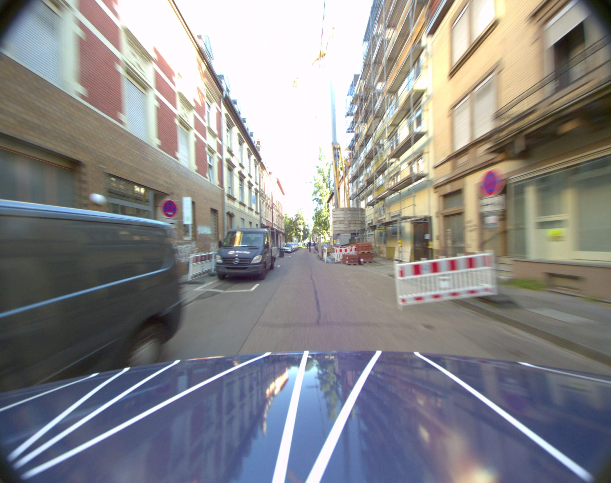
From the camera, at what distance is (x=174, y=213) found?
706 cm

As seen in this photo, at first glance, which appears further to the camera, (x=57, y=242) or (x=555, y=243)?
(x=555, y=243)

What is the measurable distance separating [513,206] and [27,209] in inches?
488

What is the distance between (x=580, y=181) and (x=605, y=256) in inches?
74.0

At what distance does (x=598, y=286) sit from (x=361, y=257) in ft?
32.7

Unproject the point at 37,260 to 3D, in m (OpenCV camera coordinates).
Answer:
(-1.92, 0.12, 1.53)

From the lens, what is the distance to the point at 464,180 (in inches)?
324

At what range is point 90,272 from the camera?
6.15 ft

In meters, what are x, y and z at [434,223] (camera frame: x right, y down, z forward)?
(6.12, -0.97, 10.27)

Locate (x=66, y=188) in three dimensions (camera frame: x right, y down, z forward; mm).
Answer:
(-6196, -1420, 5542)

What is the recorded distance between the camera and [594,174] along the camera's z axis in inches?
200

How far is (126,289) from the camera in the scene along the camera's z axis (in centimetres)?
222

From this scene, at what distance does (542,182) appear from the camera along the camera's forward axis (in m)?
6.28

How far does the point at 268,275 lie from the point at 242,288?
10.3 feet

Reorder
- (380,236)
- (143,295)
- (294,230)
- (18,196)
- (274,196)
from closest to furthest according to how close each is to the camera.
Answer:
1. (143,295)
2. (18,196)
3. (380,236)
4. (274,196)
5. (294,230)

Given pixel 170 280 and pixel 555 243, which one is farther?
pixel 555 243

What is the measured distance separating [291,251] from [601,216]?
29.8 m

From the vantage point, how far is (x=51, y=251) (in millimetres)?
1636

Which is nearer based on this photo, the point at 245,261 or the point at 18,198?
the point at 18,198

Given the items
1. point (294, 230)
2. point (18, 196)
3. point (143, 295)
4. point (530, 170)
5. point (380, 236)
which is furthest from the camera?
point (294, 230)

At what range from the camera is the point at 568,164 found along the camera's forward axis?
4958 millimetres

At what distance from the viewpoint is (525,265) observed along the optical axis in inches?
237

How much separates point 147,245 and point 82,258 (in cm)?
78
